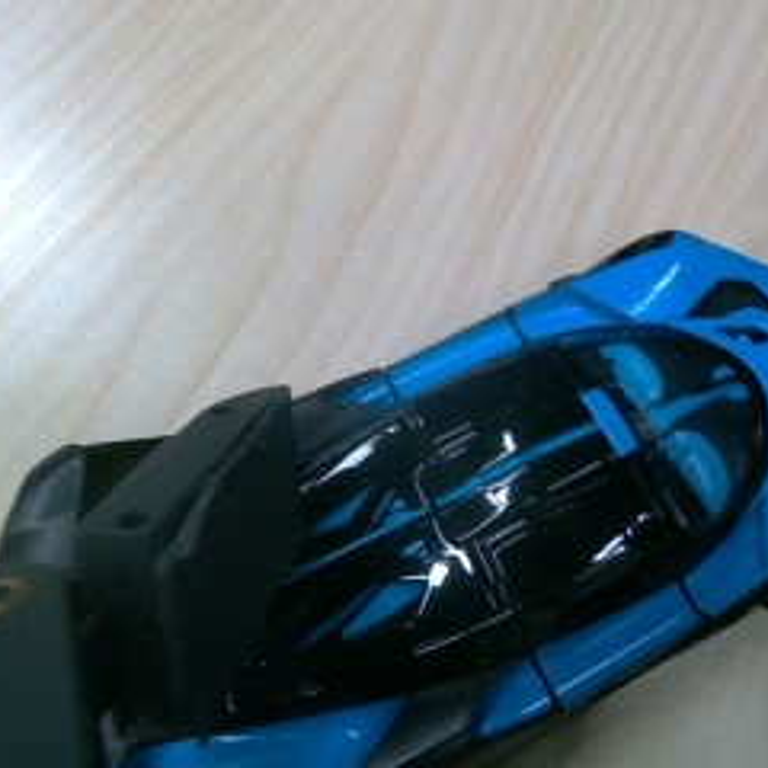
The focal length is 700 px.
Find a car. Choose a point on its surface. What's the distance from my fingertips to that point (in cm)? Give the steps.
Where the fingertips would meet: pixel (542, 430), depth ≈ 11.4 cm
Car: pixel (552, 472), depth ≈ 10.7 cm
Forward = object depth − fingertip depth = 10.7 − 11.4 = -0.7 cm
Right of the fingertips ≈ 0.1 cm
Down from the fingertips ≈ 0.6 cm
Distance = √(forward² + right² + down²) = √((-0.7)² + 0.1² + 0.6²) = 0.9 cm
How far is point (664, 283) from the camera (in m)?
0.128
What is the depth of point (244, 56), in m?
0.194
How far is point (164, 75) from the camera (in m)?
0.190
